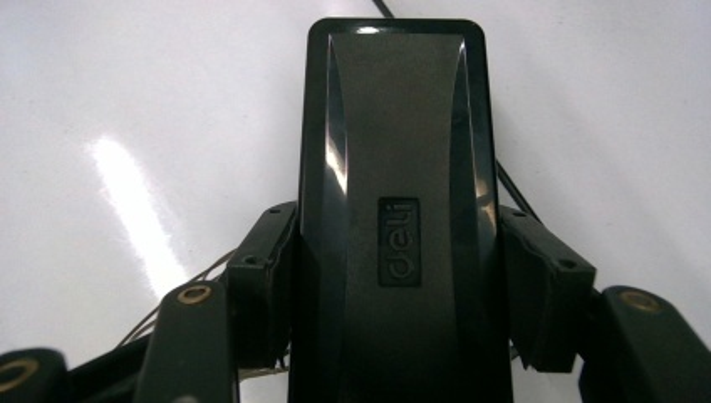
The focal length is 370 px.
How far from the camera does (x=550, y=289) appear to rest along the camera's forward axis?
2.48 inches

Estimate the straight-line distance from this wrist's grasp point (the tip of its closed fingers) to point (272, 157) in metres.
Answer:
0.044

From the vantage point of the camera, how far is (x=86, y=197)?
119mm

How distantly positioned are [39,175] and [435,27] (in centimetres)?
13.2

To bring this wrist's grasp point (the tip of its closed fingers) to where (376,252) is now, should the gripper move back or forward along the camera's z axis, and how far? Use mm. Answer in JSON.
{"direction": "back", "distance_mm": 38}

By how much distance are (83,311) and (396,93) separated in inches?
4.42

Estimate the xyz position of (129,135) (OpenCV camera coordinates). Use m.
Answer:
(-0.077, -0.023, 0.124)

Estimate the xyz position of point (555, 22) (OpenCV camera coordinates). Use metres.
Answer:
(0.081, -0.072, 0.146)

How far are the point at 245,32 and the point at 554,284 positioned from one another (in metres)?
0.130

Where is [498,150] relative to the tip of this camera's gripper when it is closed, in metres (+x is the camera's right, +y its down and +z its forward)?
(0.043, -0.025, 0.019)

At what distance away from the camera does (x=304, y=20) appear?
13.7cm

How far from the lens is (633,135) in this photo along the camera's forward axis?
0.444ft

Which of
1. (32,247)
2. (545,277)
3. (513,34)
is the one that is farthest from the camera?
(513,34)

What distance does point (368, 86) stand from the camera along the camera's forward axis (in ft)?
0.275

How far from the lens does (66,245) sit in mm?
115

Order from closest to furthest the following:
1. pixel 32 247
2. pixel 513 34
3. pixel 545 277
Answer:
pixel 545 277
pixel 32 247
pixel 513 34

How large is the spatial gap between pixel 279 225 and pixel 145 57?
0.097 m

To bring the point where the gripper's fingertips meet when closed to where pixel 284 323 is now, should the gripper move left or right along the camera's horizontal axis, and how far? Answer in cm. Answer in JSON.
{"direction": "left", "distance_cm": 2.3}

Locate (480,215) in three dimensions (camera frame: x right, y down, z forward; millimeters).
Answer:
(26, 3, 77)

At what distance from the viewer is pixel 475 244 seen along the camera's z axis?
7.5 centimetres

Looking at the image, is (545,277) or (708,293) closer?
(545,277)

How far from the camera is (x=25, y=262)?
11.3 cm

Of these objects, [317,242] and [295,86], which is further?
[295,86]

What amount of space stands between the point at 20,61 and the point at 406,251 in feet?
0.502

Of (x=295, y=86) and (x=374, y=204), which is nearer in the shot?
(x=374, y=204)

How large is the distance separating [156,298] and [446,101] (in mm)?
102

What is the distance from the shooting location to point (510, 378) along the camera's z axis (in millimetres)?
70
